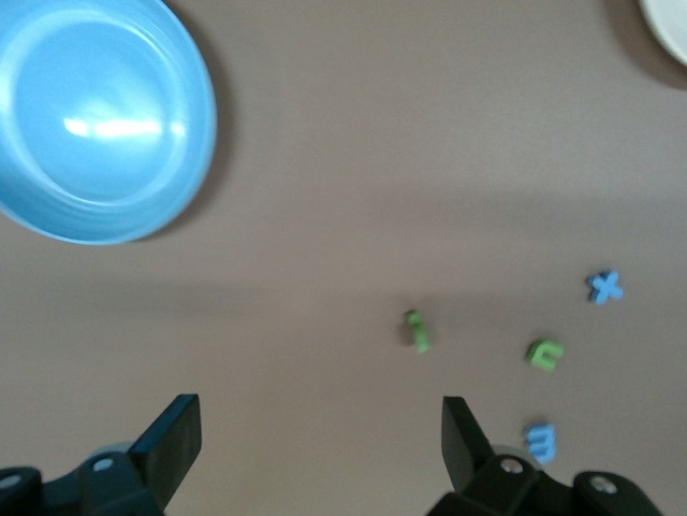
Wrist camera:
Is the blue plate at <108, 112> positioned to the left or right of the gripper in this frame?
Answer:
Left
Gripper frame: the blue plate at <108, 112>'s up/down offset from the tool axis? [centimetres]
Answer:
Up: 16.4 centimeters
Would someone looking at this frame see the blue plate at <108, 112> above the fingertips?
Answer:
Yes
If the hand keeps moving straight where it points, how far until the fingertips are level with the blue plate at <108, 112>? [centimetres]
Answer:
16.9 centimeters
